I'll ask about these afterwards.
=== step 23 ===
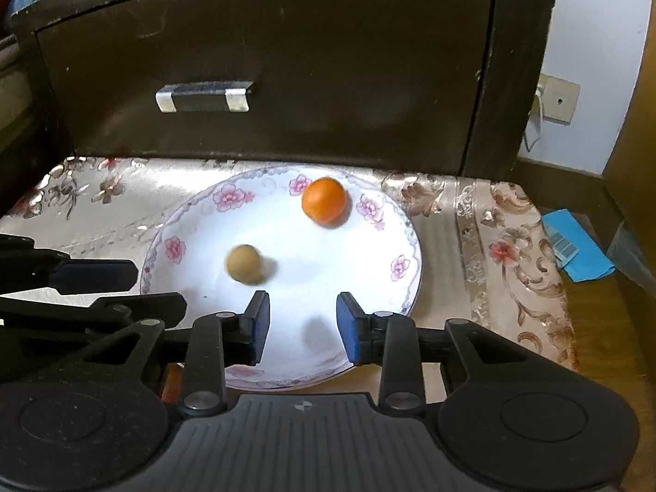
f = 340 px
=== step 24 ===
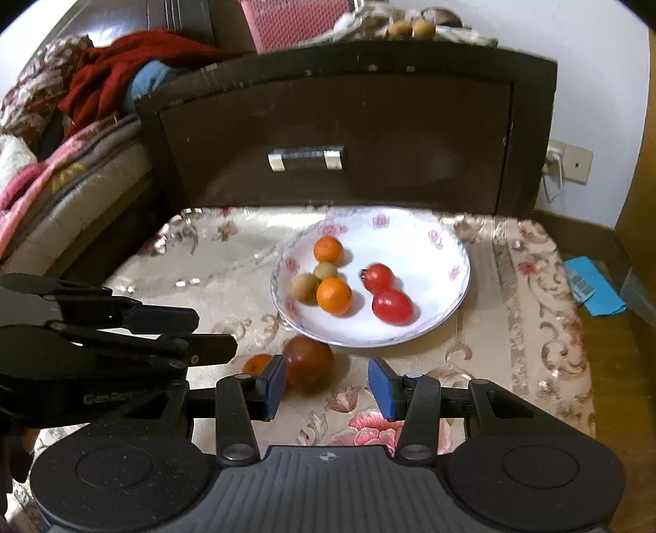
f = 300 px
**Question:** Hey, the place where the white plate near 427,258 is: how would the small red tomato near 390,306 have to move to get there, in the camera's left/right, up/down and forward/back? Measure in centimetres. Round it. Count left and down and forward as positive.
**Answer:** (-5, -5, 6)

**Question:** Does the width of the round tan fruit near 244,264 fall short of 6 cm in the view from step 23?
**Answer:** Yes

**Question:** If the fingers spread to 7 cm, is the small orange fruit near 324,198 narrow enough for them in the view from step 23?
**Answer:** Yes

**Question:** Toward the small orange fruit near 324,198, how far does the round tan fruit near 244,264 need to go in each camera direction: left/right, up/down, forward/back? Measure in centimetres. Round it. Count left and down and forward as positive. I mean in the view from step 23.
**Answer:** (-6, -5, 2)

